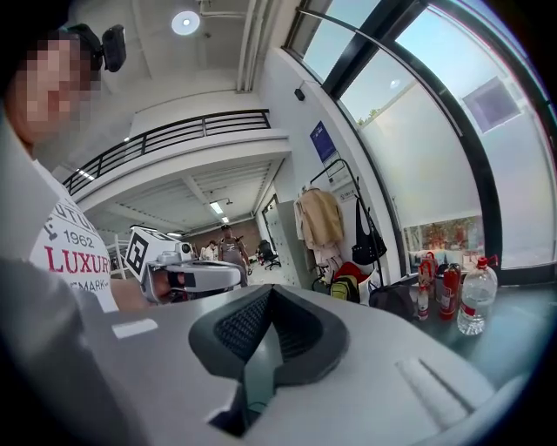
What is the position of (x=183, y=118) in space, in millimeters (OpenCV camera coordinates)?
(-1990, -2195, 2016)

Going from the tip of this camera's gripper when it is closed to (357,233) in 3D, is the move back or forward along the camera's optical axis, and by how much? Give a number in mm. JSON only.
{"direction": "forward", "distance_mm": 955}

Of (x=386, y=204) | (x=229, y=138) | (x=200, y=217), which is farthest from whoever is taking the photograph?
(x=200, y=217)

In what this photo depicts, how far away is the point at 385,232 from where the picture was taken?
1145 mm

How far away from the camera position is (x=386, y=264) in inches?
43.50

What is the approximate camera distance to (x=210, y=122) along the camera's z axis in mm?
2191

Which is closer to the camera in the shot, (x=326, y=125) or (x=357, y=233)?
(x=357, y=233)

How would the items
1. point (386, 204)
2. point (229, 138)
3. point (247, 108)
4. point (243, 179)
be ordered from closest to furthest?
point (386, 204), point (229, 138), point (247, 108), point (243, 179)

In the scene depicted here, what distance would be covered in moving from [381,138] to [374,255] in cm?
126.3

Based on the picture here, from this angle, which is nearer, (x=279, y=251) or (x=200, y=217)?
(x=279, y=251)

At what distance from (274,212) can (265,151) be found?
4.048 feet

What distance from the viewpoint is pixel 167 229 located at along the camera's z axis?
4.947 m

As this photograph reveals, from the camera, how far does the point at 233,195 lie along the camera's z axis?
4296 millimetres

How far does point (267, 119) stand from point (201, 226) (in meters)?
5.606

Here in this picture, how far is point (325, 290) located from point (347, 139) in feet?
7.036

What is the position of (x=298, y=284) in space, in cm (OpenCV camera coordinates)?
(44.5, 131.6, 254.9)

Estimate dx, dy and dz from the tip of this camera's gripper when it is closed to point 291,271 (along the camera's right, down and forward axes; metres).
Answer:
(0.337, 1.028, 2.594)

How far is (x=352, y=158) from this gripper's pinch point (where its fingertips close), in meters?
1.533

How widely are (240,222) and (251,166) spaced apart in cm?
382.4

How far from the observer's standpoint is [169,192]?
8.643 ft

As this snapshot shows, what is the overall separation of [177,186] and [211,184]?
2.703 ft

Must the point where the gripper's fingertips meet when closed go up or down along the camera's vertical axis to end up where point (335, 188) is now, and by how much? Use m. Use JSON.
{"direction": "up", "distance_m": 0.464}

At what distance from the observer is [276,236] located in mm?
3049

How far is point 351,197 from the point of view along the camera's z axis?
1418mm

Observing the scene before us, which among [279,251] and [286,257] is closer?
[286,257]

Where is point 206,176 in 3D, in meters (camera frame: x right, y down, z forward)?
(-1.556, -0.993, 2.649)

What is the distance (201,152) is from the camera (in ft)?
6.093
